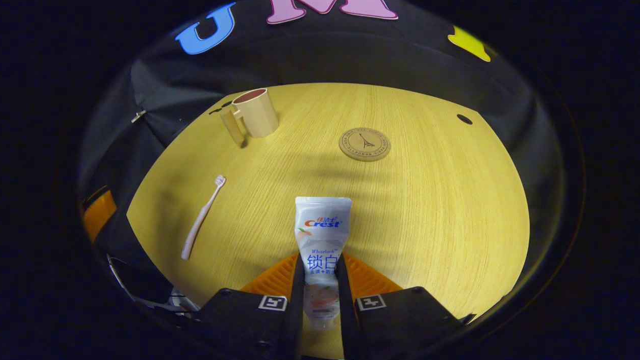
Comparing how far the toothbrush near (201, 217) and the white toothpaste tube near (322, 228) are from the camera, the nearer is the white toothpaste tube.
Comparing how far pixel (411, 274) and pixel (410, 207) are from the camera, the nearer is pixel (411, 274).
Comparing how far pixel (220, 88) and pixel (314, 293) are from the camera, the nearer is pixel (314, 293).
Comparing how far pixel (292, 221) and pixel (267, 295) are from the camera, the nearer is pixel (267, 295).
The z-distance from the camera to pixel (353, 287) is 80 mm.
A string stretched from the toothbrush near (201, 217) to the white toothpaste tube near (322, 228) would measure 224 mm.
